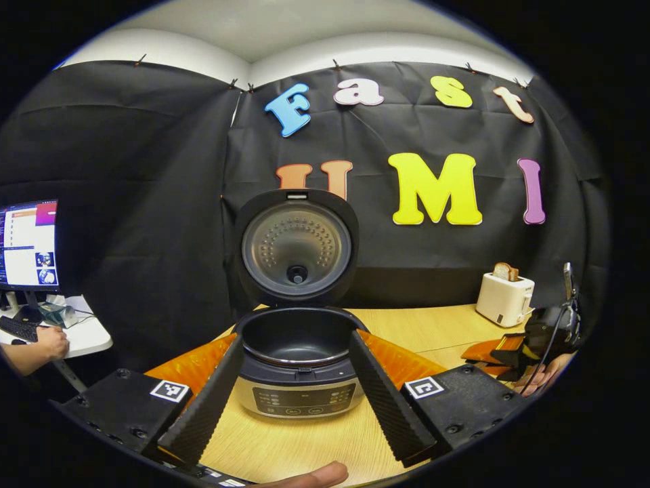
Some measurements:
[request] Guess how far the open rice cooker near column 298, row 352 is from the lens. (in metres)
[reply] About 0.353 m from the camera.
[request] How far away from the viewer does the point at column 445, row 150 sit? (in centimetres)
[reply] Approximately 61.5 cm.
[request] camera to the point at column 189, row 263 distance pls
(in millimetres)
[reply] Approximately 769 mm.
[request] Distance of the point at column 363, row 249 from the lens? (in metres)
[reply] Around 0.735 m.
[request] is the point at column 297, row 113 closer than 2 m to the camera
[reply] Yep.
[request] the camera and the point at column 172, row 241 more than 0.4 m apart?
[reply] Yep.
